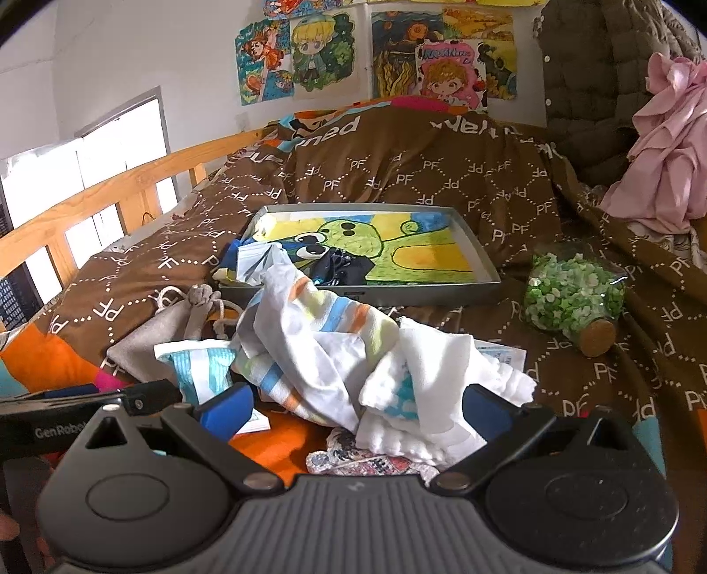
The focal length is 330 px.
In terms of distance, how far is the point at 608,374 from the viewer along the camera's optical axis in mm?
249

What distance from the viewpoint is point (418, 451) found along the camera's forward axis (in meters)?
0.21

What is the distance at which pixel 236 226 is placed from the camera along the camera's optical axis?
1.599ft

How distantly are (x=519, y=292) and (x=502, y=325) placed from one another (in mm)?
64

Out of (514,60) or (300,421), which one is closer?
(300,421)

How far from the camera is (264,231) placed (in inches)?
20.30

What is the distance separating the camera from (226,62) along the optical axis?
0.99 metres

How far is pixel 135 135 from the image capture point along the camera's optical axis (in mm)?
1275

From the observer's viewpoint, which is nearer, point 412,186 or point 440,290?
point 440,290

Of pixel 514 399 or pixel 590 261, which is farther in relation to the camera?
pixel 590 261

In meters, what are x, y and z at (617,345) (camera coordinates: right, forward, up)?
(0.274, 0.264, -0.041)

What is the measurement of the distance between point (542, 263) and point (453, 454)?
0.881 ft

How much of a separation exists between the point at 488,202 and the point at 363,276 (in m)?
0.28

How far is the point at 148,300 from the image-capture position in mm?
324

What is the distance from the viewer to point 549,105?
655mm

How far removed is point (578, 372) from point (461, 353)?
0.478 feet

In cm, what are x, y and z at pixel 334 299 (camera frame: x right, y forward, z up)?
(-2.0, 27.9, 0.6)

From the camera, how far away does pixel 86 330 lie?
26.8cm

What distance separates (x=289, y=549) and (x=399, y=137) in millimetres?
746

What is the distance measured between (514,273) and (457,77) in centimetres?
87.9

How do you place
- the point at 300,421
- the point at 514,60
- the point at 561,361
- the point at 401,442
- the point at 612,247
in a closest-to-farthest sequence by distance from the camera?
the point at 401,442 < the point at 300,421 < the point at 561,361 < the point at 612,247 < the point at 514,60

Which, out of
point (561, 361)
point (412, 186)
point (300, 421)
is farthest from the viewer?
point (412, 186)

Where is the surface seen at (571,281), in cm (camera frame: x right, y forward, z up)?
(23.9, 31.0, 2.8)
